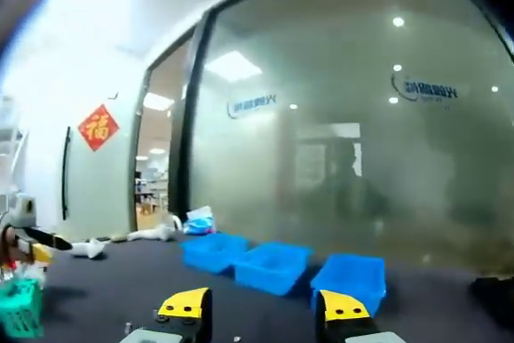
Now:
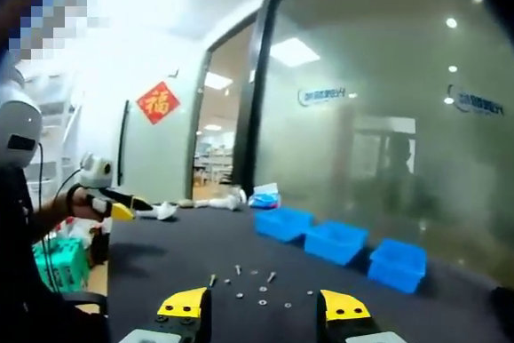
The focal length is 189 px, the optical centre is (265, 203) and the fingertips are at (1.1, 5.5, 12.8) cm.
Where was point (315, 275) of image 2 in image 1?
[251, 308]
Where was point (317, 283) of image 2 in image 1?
[254, 317]
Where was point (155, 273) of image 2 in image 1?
[81, 318]
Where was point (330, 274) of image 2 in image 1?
[268, 306]
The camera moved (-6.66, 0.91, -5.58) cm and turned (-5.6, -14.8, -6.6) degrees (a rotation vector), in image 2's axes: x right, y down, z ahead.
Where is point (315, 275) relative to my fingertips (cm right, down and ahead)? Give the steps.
In image 1: (251, 308)
Lens distortion: too large to triangulate
Estimated depth ~ 33.2 cm
Right of the camera ~ 9.5 cm
Down from the camera ~ 13.7 cm
Offset = (right, down, depth) - fingertips = (9.5, 13.7, 33.2) - (1.1, 5.5, 12.8) = (8.4, 8.2, 20.4) cm
Is that point where the fingertips would close? no
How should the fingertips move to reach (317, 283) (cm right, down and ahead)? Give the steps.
In image 1: (254, 317)
Lens distortion: too large to triangulate
Estimated depth ~ 30.4 cm
Right of the camera ~ 9.1 cm
Down from the camera ~ 14.1 cm
Offset = (right, down, depth) - fingertips = (9.1, 14.1, 30.4) - (1.1, 5.5, 12.8) = (8.0, 8.6, 17.6) cm
Is that point where the fingertips would close? no
